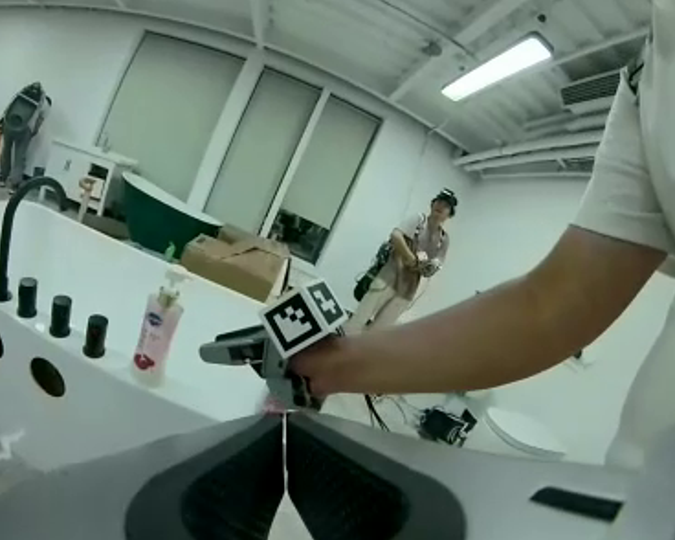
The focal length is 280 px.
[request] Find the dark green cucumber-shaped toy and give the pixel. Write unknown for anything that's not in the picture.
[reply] unknown
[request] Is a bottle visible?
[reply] Yes
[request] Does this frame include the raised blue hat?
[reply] No
